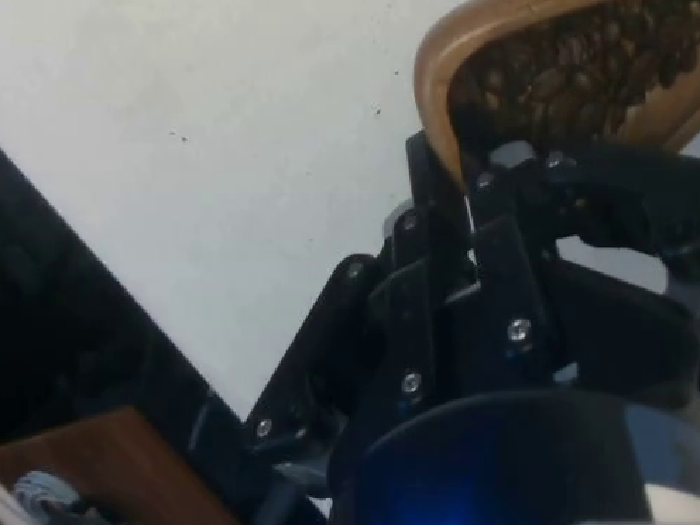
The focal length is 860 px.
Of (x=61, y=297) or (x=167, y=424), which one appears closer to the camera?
(x=167, y=424)

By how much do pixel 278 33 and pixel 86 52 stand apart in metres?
0.15

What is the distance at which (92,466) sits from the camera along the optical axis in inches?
38.67

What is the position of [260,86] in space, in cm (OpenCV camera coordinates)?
(-5.3, -10.3, 50.8)

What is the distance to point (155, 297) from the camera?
68.0 cm

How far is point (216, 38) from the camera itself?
0.50 m

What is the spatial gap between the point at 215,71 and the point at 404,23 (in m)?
0.13

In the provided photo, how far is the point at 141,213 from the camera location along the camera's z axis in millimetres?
626

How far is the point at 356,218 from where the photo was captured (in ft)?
1.75

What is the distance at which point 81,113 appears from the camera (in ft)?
1.94

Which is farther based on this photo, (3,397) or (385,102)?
(3,397)

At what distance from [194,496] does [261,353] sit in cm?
33.5

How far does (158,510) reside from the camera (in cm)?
97.8

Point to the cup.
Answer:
[596, 50]

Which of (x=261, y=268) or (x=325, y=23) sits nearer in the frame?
(x=325, y=23)

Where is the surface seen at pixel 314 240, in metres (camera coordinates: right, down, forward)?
(-0.024, -0.014, 0.564)

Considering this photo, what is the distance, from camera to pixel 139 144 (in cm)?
58.4

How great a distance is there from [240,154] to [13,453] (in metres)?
0.70
